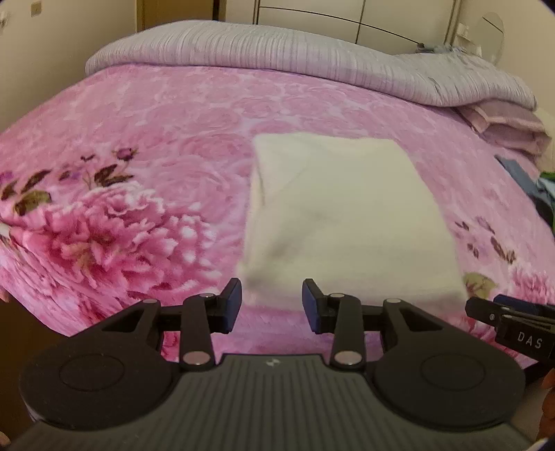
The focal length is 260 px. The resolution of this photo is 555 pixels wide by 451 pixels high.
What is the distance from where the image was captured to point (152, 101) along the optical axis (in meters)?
0.504

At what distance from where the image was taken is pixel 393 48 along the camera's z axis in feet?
4.904

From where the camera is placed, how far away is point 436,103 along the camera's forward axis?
2.361ft

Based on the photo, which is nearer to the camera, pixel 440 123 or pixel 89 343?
pixel 89 343

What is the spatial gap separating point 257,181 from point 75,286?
0.223 m

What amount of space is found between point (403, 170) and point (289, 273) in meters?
0.237

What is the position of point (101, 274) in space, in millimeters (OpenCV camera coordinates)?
(-171, 49, 216)

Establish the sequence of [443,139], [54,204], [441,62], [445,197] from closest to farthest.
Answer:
[54,204] < [445,197] < [443,139] < [441,62]

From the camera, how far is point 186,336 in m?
0.071

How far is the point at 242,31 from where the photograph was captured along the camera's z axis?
29.43 inches

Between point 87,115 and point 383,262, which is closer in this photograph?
point 383,262

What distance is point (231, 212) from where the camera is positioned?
0.949 feet

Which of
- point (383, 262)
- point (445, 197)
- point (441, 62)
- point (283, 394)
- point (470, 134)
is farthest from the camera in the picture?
point (441, 62)

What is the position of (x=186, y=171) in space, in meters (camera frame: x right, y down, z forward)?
(-0.116, -0.073, 0.332)

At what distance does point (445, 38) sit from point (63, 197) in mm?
2432

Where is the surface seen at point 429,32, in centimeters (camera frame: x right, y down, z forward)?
(122.0, -150.8, 131.8)

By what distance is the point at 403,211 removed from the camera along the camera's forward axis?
24.2 cm

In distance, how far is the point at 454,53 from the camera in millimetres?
841

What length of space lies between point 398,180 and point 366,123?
31.0 cm

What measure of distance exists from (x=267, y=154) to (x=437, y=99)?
814 millimetres

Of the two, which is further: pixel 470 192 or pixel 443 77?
pixel 443 77

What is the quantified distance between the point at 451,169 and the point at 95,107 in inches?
32.57

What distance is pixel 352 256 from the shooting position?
0.658 feet
